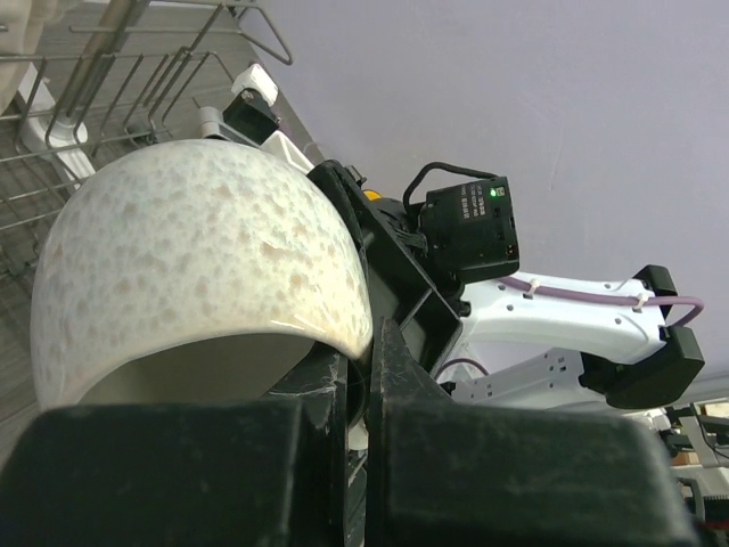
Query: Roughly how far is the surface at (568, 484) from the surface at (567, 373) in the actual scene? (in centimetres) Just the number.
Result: 48.8
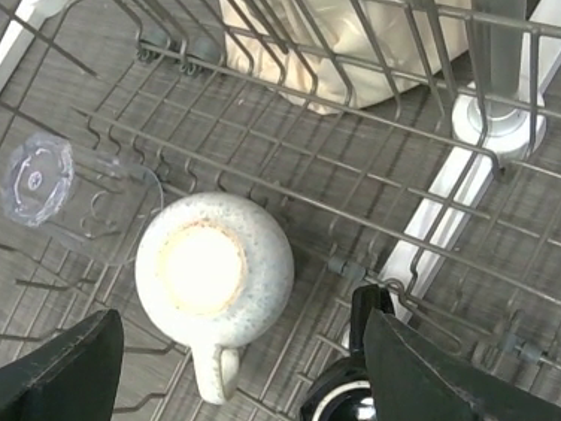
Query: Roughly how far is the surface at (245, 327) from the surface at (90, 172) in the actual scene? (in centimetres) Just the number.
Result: 15.5
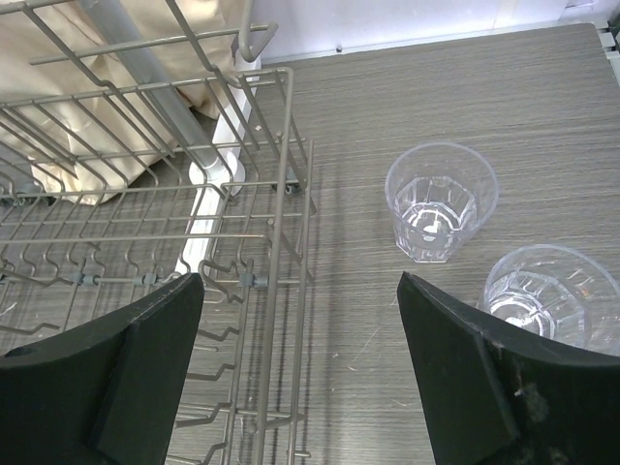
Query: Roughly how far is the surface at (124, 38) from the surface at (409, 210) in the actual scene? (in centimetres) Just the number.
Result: 27.7
